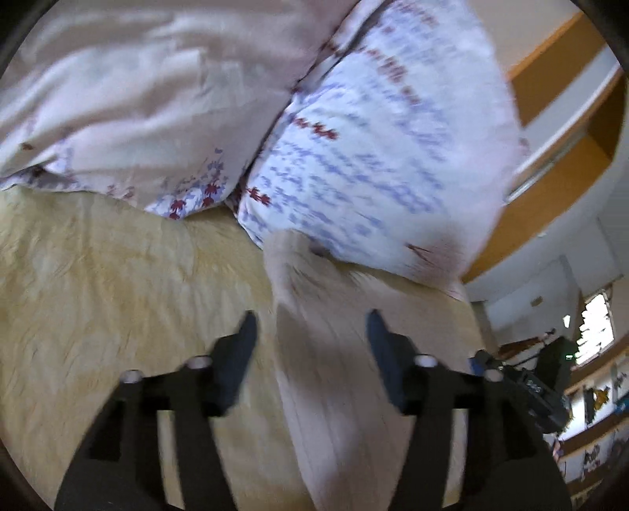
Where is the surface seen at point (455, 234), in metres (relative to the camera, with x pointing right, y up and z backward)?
(0.169, 0.027, -0.250)

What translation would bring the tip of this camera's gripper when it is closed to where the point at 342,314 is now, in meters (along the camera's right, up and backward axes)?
(0.026, -0.015, -0.077)

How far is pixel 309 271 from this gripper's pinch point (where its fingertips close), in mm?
70

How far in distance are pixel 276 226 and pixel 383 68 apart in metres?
0.16

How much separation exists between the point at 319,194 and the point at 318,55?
117mm

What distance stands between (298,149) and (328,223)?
61 millimetres

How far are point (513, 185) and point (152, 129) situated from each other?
0.46 meters

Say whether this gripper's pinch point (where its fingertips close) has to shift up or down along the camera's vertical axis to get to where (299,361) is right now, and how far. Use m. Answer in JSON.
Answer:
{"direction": "down", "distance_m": 0.039}

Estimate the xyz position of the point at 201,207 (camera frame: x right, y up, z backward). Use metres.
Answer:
(-0.083, 0.037, -0.163)

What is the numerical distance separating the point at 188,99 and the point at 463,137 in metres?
0.24

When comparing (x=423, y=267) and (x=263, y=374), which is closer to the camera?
(x=263, y=374)

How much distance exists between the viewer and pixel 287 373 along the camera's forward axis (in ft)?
0.50

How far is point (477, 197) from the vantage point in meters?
0.23

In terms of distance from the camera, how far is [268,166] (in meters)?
0.17

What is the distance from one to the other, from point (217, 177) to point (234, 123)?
1.59 inches

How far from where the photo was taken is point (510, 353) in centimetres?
280.8

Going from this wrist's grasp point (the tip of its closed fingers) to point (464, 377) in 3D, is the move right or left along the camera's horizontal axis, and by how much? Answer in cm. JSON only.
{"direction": "right", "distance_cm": 5.4}

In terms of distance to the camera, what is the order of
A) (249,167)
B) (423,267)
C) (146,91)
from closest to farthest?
(146,91) → (249,167) → (423,267)

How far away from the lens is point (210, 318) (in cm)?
14.4

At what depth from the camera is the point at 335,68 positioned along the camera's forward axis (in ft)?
0.48

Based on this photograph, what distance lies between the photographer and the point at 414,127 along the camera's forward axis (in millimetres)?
168

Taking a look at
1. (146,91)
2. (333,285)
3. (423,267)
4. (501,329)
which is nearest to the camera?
(146,91)

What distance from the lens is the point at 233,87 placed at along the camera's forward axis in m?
0.12

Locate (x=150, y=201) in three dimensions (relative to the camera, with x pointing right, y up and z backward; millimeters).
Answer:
(-115, 39, -139)

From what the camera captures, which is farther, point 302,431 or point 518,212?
point 518,212

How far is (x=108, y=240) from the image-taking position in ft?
0.38

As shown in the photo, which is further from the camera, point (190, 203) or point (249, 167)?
point (249, 167)
